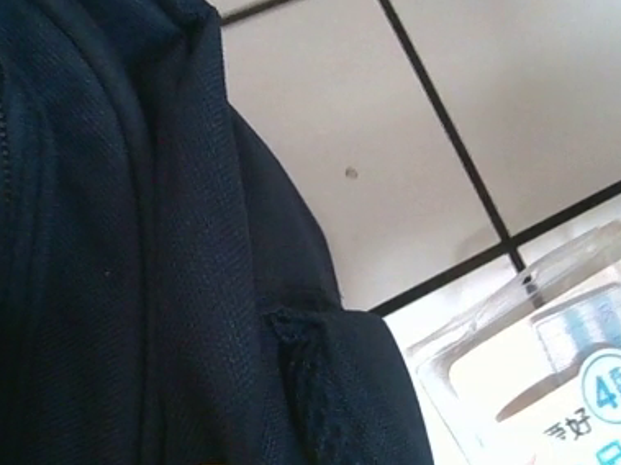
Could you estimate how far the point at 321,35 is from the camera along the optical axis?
20.8 cm

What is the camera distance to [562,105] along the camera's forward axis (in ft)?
0.748

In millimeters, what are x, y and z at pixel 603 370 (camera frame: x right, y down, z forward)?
(90, 43, 210)

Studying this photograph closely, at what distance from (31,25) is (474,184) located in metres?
0.138

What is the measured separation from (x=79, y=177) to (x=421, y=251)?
106mm

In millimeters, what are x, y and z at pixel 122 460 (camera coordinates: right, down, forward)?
(-40, 48, 131)

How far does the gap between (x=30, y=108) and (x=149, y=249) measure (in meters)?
0.047

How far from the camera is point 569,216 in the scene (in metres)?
0.221

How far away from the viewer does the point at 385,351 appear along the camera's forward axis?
12.9 cm

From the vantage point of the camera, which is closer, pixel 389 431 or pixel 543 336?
pixel 389 431

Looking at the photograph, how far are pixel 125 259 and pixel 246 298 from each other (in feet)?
0.152

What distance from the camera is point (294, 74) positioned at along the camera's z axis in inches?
7.98

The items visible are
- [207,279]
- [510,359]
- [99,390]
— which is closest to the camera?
[207,279]

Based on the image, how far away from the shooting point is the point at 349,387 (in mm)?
118

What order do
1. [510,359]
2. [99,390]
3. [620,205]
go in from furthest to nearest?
1. [620,205]
2. [510,359]
3. [99,390]

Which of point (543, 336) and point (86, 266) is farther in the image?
point (543, 336)

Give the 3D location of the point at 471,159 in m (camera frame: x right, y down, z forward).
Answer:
(0.050, -0.023, 0.215)

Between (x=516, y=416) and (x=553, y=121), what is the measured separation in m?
0.096

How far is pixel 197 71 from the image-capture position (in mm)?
138

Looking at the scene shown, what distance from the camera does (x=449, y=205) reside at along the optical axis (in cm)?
20.9

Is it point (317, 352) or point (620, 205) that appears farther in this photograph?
point (620, 205)

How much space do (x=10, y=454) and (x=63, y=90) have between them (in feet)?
0.280

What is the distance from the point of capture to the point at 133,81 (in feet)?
0.524
